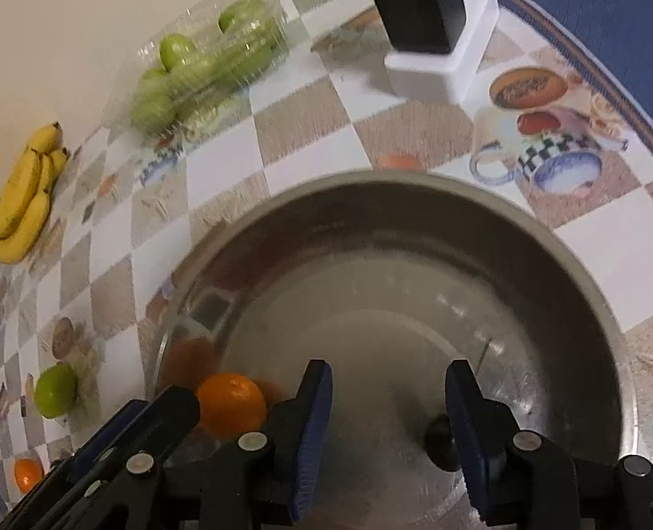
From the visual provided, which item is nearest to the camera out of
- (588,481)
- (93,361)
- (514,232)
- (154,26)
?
(588,481)

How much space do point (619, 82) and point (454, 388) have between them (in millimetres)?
222

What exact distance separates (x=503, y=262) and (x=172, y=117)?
0.301 m

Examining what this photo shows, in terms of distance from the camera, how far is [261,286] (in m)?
0.205

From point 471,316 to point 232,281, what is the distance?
0.124 metres

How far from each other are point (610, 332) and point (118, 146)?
1.489ft

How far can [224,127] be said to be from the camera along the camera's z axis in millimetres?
282

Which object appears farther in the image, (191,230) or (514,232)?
(191,230)

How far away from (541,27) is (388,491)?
0.310m

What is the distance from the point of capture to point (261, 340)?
20.0cm

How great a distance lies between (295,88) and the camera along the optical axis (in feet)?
0.872

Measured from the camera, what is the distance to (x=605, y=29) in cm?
17.9

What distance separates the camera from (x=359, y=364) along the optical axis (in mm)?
176

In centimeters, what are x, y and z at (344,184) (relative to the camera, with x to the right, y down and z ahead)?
(0.8, -3.8, 17.6)

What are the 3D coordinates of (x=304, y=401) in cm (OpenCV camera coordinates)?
(-0.6, 3.6, 9.6)

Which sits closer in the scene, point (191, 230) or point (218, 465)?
point (218, 465)

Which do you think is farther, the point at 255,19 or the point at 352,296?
the point at 255,19

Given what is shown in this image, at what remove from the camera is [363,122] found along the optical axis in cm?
22.8

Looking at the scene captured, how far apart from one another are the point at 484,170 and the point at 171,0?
0.388 m

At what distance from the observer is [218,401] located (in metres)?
0.174

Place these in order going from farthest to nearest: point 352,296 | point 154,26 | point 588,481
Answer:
1. point 154,26
2. point 352,296
3. point 588,481

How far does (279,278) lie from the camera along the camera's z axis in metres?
0.204

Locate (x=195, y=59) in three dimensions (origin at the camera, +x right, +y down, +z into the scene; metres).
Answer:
(-0.109, -0.161, 0.255)
